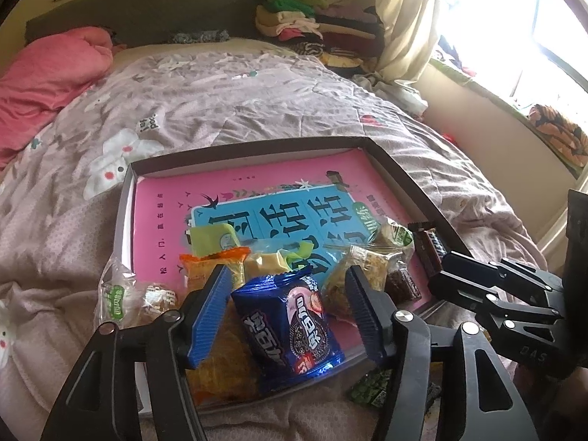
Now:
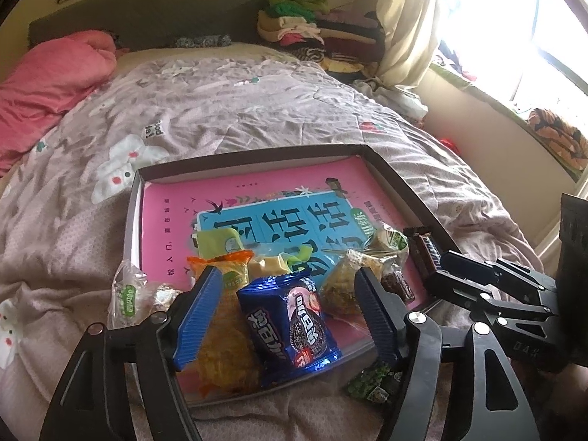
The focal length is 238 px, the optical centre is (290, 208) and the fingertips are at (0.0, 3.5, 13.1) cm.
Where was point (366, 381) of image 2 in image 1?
[370, 385]
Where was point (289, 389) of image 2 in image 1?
[289, 396]
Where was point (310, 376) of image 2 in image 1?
[312, 382]
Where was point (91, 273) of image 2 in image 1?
[81, 272]
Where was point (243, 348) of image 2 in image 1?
[239, 353]
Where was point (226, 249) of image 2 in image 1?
[221, 246]
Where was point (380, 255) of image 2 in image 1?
[384, 251]
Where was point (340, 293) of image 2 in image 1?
[343, 292]
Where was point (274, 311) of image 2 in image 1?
[273, 313]
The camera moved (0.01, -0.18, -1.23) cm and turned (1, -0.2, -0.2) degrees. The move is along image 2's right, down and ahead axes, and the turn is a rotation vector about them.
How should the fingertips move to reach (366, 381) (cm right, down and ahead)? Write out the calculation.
In image 1: (370, 385)
Lens distortion: too large to triangulate
Estimated depth: about 13.9 cm
Right of the camera: about 5.8 cm
Down from the camera: about 13.2 cm
From the fingertips = (right, down, depth) - fingertips = (5.8, 13.2, 13.9) - (0.0, 3.5, 13.1) = (5.8, 9.7, 0.8) cm
Between the fingers? no
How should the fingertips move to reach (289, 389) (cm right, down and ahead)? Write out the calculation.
In image 1: (289, 396)
Lens distortion: too large to triangulate
Estimated depth: about 12.4 cm
Right of the camera: about -0.1 cm
Down from the camera: about 12.0 cm
From the fingertips = (right, down, depth) - fingertips = (-0.1, 12.0, 12.4) - (0.0, 3.5, 13.1) = (-0.1, 8.5, -0.7) cm
Between the fingers? no
